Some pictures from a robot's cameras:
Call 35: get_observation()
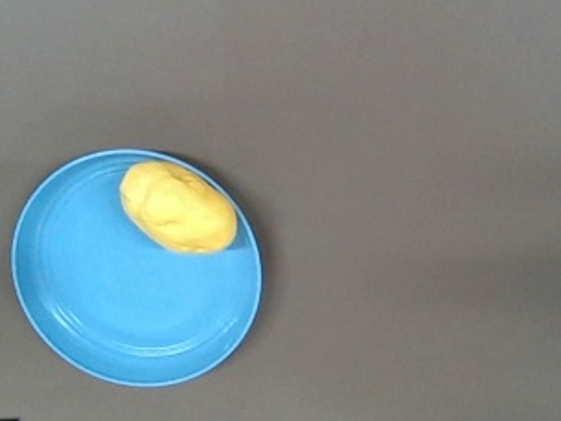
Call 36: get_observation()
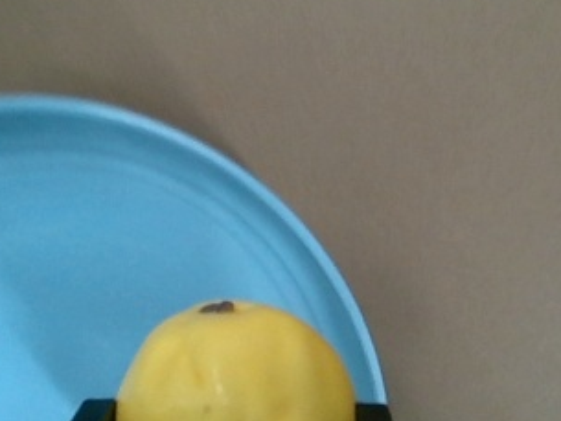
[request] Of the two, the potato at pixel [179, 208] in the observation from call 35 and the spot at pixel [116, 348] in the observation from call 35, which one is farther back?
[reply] the spot at pixel [116, 348] in the observation from call 35
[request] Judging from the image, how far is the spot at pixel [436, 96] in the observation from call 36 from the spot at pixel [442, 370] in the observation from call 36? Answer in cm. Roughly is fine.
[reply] 9 centimeters
